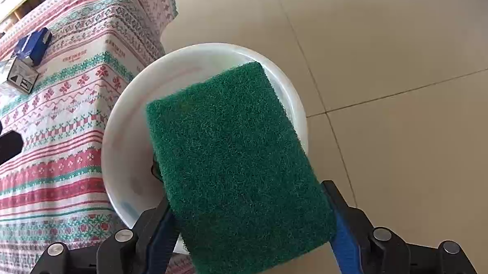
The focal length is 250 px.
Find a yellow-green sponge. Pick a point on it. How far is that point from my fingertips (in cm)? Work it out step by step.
Where the fingertips would meet: at (255, 190), depth ~ 12.9 cm
Yellow-green sponge: at (250, 205), depth ~ 9.6 cm
Ahead = object depth - fingertip depth = 9.6 - 12.9 = -3.3 cm
Right of the fingertips ~ -0.2 cm
Down from the fingertips ~ -0.3 cm
Distance = sqrt(ahead**2 + right**2 + down**2) = sqrt((-3.3)**2 + (-0.2)**2 + (-0.3)**2) = 3.3 cm
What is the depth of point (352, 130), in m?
0.50
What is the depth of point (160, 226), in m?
0.08
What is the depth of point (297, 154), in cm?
10.3
